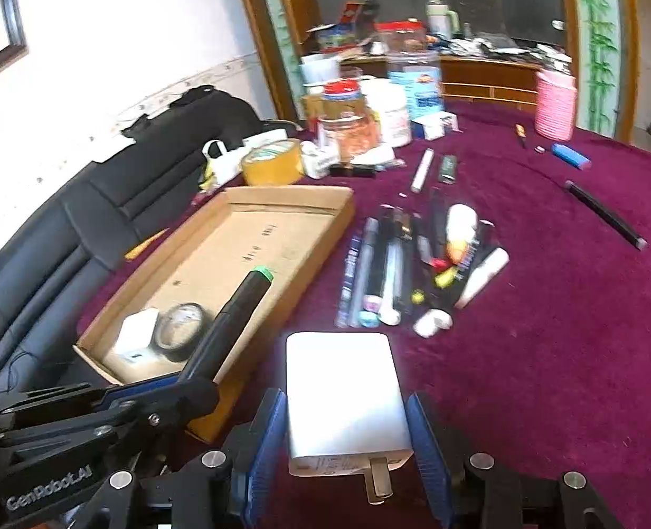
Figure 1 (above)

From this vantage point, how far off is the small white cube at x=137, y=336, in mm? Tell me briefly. Around 271 mm.
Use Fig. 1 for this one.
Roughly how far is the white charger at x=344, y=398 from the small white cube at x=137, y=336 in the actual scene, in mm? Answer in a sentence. I'd say 249 mm.
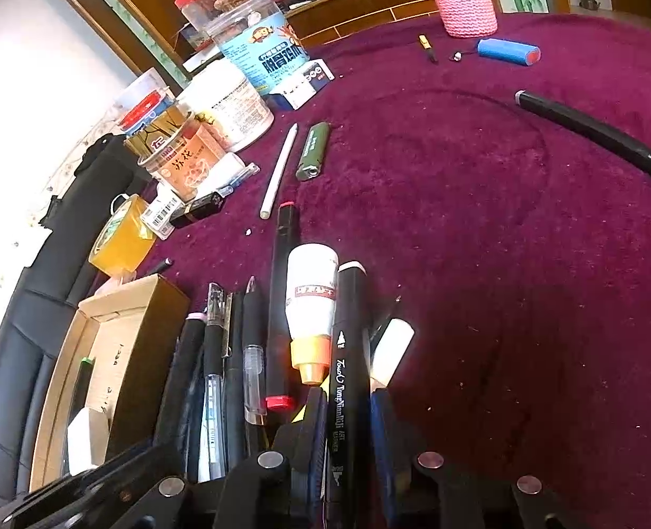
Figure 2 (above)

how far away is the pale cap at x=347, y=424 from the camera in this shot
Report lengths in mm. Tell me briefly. Roughly 106 mm from the viewpoint.
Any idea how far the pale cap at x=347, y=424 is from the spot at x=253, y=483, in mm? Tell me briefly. Around 50 mm, point to point.
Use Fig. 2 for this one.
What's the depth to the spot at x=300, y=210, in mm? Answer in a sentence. That's 240 mm.
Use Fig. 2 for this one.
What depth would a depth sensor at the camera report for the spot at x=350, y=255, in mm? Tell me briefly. About 192 mm from the camera.
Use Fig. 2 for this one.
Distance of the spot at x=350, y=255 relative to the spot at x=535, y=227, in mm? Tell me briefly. Close to 108 mm.
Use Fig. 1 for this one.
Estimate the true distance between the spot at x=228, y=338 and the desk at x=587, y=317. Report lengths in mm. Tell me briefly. Straight line: 284 mm.
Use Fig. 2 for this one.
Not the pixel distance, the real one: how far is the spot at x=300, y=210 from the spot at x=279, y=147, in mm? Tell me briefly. Approximately 131 mm.
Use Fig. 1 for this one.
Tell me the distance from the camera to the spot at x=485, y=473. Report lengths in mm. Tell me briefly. Estimated at 60 mm.
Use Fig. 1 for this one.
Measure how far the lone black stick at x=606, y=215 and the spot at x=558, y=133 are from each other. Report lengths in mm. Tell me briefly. Roughly 292 mm in a straight line.
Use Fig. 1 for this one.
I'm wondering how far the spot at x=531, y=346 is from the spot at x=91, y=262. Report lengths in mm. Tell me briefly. Looks like 1275 mm.
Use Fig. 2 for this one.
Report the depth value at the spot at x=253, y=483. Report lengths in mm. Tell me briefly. Around 64 mm.
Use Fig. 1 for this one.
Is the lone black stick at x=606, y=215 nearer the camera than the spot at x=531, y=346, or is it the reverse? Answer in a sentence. The spot at x=531, y=346 is nearer.
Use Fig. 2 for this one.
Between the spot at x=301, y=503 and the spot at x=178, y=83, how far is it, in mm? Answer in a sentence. I'd say 1868 mm.
